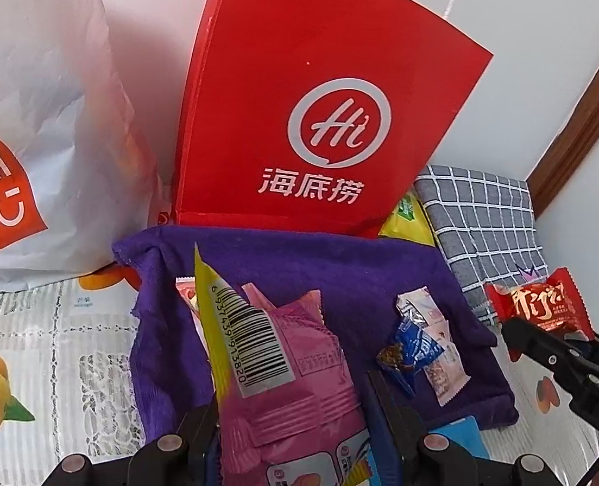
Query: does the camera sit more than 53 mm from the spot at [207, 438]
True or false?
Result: true
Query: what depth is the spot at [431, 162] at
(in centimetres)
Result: Looks like 49.1 cm.
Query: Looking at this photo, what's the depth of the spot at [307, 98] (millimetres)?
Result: It's roughly 225 mm from the lens.
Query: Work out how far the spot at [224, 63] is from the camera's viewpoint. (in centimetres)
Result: 18.9 cm.
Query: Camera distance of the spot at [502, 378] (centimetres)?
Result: Estimated at 28.1 cm.
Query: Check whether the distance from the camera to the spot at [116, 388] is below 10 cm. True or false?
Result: false
